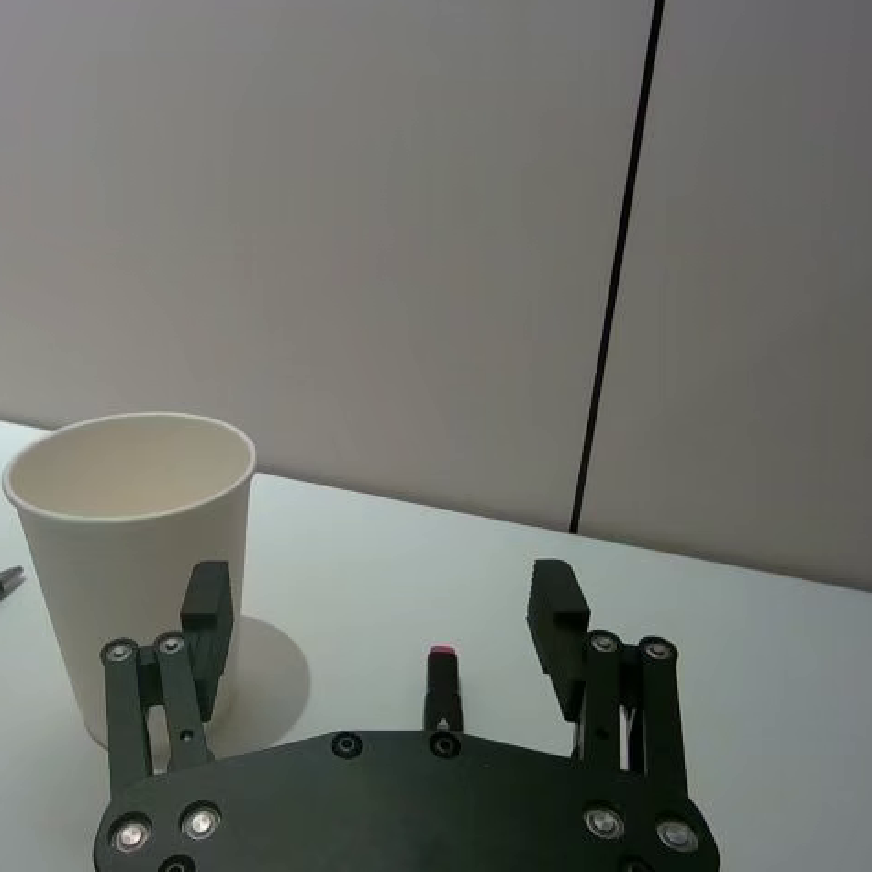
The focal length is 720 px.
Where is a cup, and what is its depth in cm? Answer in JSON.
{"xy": [125, 500], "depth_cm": 29.4}
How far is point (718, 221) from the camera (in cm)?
35.0
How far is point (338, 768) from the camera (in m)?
0.111
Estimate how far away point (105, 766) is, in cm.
27.4
